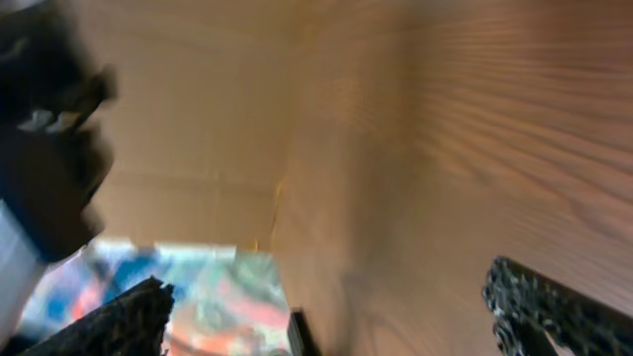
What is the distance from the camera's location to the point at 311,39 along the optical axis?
81.9 centimetres

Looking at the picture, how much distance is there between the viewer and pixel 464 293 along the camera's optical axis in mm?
267

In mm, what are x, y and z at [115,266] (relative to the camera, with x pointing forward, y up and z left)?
(911, -258, 568)

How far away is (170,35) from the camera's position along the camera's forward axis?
30.50 inches

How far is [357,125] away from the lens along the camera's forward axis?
1.638 feet

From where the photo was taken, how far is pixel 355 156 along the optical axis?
495 mm

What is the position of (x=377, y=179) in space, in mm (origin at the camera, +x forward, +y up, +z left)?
(425, -4, -84)

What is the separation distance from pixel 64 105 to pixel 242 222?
735mm

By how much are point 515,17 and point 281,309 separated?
1.068m

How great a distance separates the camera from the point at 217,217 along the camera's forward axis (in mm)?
945

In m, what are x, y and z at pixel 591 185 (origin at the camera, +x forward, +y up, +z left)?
(0.187, -0.005, -0.164)

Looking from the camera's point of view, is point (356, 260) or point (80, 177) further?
point (356, 260)

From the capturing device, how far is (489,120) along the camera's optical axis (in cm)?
26.4

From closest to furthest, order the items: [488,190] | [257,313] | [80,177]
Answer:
1. [488,190]
2. [80,177]
3. [257,313]

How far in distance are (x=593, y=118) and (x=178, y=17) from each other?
2.745 ft

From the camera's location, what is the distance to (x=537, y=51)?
0.229 m

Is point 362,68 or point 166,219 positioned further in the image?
point 166,219

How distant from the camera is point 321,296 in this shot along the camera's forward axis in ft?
1.834

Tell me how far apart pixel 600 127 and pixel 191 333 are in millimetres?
1154

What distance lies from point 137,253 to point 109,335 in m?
0.982

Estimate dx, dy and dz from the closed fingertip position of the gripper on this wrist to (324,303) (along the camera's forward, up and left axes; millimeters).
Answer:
(451, -181, -19)

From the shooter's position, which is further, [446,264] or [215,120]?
[215,120]

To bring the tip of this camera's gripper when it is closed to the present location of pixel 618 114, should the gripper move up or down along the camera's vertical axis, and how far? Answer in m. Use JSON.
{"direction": "up", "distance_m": 0.070}

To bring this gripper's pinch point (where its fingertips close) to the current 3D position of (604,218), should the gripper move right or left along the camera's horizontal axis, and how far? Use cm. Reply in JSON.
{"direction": "right", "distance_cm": 16.5}

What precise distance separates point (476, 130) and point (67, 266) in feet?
3.453

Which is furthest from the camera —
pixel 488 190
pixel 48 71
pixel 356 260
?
pixel 356 260

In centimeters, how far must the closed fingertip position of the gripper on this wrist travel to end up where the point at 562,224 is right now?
19.0
